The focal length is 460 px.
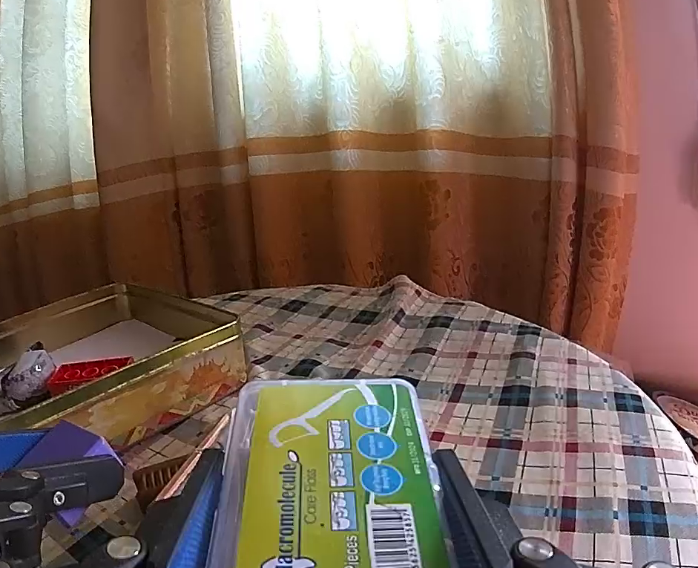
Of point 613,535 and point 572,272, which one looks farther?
point 572,272

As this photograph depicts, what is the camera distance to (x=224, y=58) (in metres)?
0.721

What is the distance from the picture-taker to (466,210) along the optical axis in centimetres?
69.4

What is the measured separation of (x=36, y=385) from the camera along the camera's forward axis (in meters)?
0.268

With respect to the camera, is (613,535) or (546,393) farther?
(546,393)

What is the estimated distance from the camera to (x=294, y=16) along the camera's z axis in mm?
686

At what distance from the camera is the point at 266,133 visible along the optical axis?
0.733 m

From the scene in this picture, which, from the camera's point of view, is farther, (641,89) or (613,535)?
(641,89)

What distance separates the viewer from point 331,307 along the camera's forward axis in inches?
18.20

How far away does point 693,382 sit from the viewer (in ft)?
2.289

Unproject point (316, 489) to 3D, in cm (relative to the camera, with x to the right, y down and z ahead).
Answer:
(-0.7, 4.4, 9.1)

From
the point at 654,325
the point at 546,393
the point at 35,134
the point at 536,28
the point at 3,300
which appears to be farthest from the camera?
the point at 3,300

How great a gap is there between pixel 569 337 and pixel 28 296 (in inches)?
51.81

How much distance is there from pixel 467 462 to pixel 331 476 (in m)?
0.157

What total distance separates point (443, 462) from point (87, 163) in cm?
102.3

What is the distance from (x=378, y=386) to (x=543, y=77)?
0.613 meters

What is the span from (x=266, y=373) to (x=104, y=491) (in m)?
0.202

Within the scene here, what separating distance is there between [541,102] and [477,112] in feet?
0.409

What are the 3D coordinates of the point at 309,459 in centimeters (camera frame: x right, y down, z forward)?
(-0.9, 4.0, 9.9)

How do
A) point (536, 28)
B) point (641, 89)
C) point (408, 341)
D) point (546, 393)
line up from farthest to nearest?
point (641, 89)
point (536, 28)
point (408, 341)
point (546, 393)

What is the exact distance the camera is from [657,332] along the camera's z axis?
705mm

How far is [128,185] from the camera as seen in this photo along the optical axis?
77.0 cm

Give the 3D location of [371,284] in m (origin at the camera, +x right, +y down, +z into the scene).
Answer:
(0.037, 0.001, 0.755)
